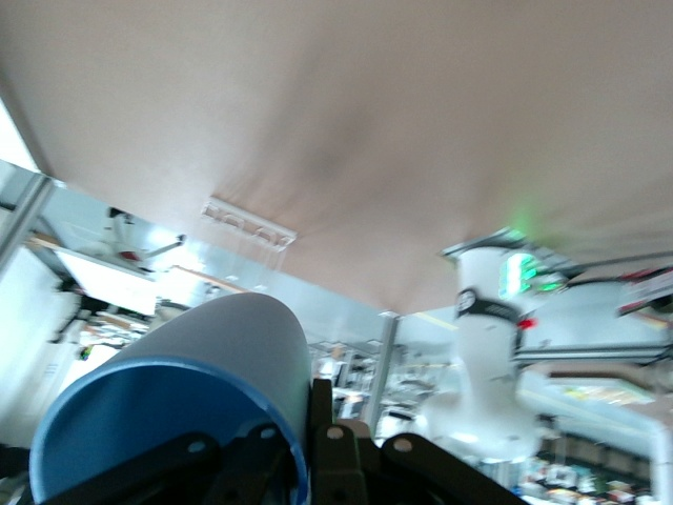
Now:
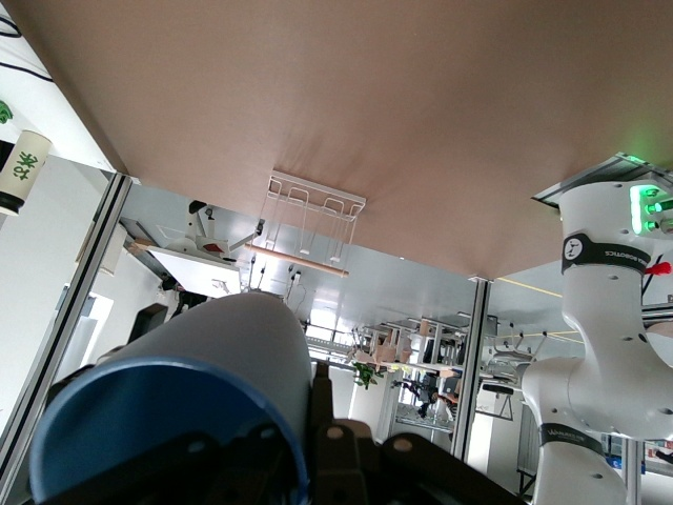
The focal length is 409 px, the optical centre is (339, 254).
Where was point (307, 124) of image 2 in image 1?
[250, 164]
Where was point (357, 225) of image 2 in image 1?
[285, 255]
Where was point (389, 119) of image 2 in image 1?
[325, 173]
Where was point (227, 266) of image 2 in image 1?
[143, 276]
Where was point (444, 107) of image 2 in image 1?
[372, 172]
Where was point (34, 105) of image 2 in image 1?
out of view
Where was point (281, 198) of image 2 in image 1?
[214, 222]
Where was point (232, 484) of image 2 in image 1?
on the gripper
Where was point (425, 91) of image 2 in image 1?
[358, 157]
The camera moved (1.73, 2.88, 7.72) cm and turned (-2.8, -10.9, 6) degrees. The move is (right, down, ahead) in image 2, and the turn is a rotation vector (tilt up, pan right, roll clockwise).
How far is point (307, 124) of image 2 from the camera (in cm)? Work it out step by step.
Match in image 1: (250, 164)
Lens distortion: small
Corrected for the turn = (250, 164) rotated by (2.8, 10.9, -6) degrees = (319, 151)
Parallax in y = 151 - 124 = 27 px
Pixels from centre = 151 - 254 = -103 px
Depth = (focal length × move down - pixels from centre × move ahead) / parallax = (409 × 2.88 - (-103) × 7.72) / 27 = (1177.92 - (-795.16)) / 27 = 1973.08 / 27 = 73.1 cm
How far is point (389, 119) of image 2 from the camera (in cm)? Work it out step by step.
Match in image 1: (325, 173)
Lens distortion: small
Corrected for the turn = (325, 173) rotated by (2.8, 10.9, -6) degrees = (394, 149)
Parallax in y = 149 - 119 = 30 px
Pixels from centre = 149 - 254 = -105 px
Depth = (focal length × move down - pixels from centre × move ahead) / parallax = (409 × 2.88 - (-105) × 7.72) / 30 = (1177.92 - (-810.6)) / 30 = 1988.52 / 30 = 66.3 cm
